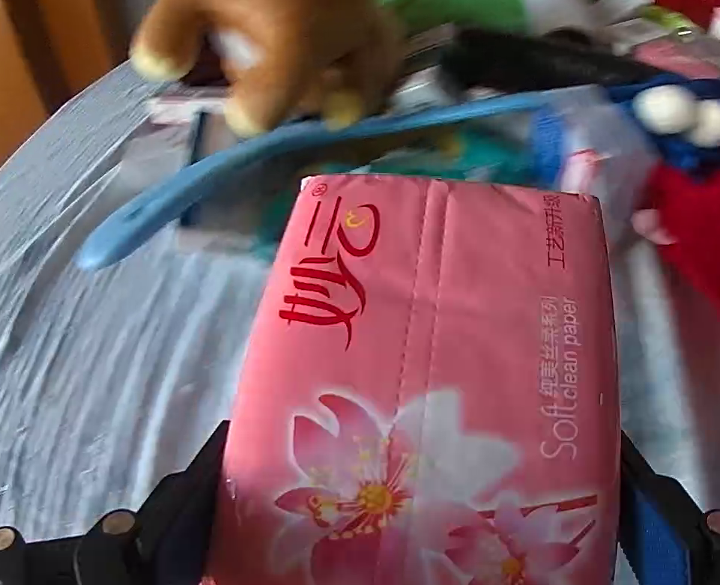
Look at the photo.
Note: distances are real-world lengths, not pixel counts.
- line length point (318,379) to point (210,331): 14.7 centimeters
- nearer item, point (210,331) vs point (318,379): Point (318,379)
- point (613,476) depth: 7.7 centimeters
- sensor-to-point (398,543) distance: 7.7 centimeters
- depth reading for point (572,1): 24.0 centimeters
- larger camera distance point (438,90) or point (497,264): Point (438,90)
